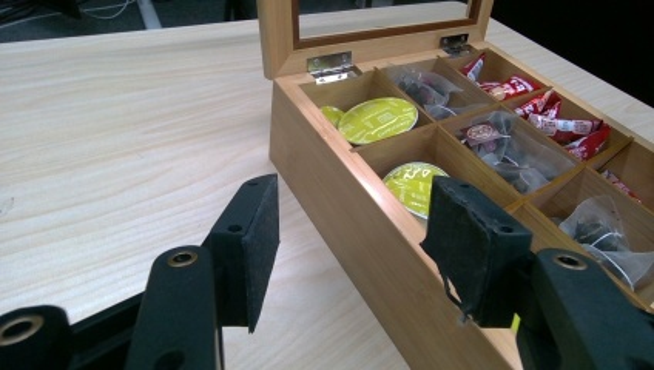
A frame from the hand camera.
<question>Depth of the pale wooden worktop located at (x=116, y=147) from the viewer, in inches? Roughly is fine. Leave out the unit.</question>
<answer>10</answer>
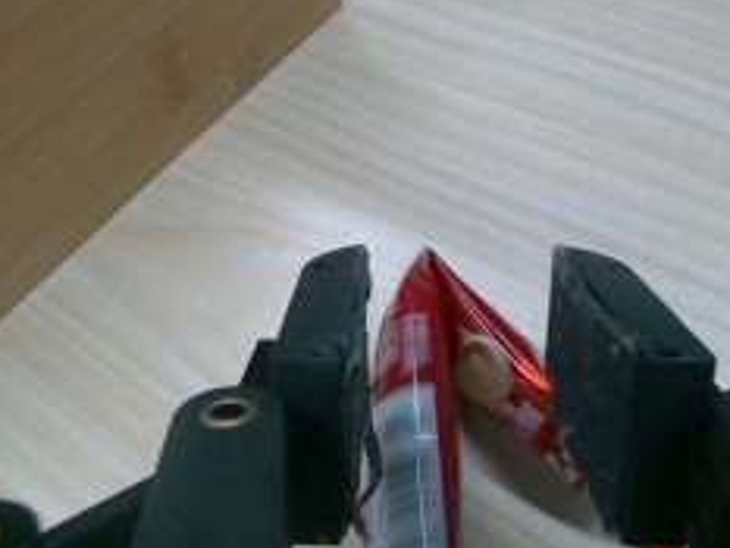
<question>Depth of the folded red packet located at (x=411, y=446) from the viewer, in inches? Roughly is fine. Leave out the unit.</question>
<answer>4</answer>
